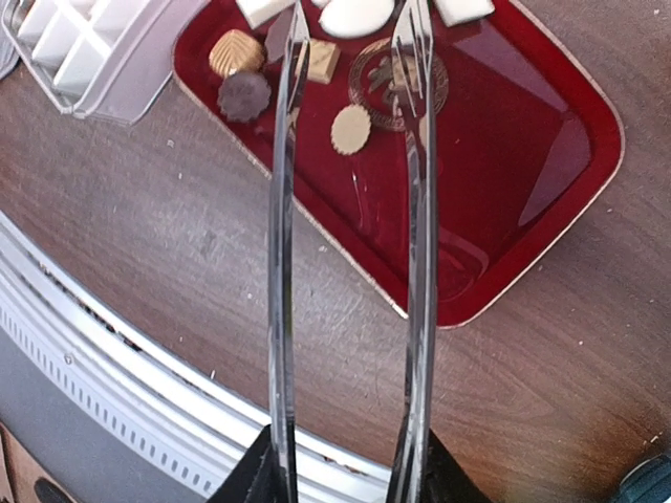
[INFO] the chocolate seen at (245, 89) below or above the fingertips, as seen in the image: Above
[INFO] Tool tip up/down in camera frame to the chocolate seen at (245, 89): Up
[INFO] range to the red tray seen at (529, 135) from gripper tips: 7.0 inches
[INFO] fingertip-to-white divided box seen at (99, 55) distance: 9.3 inches
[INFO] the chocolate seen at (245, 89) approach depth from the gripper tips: 5.2 inches
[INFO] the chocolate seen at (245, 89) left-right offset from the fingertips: 2.1 inches to the left
